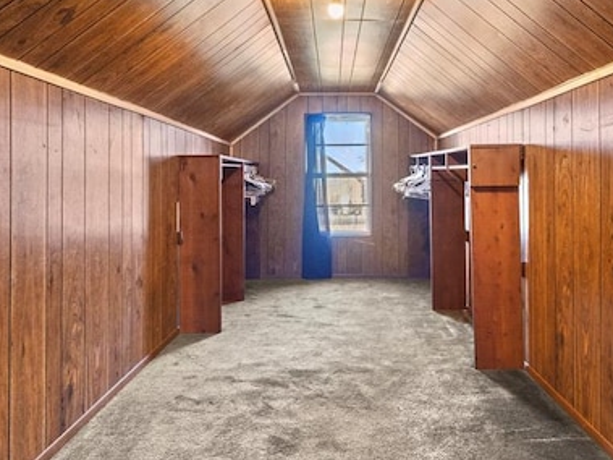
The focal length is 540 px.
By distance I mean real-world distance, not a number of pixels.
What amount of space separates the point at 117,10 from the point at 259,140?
4583 millimetres

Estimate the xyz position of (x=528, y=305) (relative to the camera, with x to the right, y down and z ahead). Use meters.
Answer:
(1.40, 0.47, 3.36)

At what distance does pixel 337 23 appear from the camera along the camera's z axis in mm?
3584

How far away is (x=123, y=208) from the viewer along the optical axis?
332 cm

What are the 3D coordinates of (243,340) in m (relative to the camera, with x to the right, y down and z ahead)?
(-0.47, 0.83, 4.21)

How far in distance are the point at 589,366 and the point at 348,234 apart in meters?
4.46

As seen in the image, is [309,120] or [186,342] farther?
[309,120]

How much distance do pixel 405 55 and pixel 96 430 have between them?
335cm

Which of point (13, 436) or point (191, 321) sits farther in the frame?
point (191, 321)

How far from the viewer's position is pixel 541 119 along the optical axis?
312cm

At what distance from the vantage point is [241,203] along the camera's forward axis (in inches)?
212

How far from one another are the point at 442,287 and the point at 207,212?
2.22 meters

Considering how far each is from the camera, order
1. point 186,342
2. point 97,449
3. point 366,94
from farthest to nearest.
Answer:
point 366,94 > point 186,342 > point 97,449

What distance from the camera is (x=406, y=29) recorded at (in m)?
3.62

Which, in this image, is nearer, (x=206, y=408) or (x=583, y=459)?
(x=583, y=459)

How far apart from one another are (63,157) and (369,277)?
15.6 ft

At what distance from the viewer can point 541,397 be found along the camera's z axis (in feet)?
9.78

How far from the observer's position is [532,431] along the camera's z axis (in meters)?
2.57

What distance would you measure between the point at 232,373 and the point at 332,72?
126 inches

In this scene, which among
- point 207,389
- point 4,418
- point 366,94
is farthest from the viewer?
point 366,94

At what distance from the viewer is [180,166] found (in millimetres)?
4408

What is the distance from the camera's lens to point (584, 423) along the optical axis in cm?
255

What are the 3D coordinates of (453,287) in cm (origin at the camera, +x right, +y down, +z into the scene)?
(137, 53, 498)
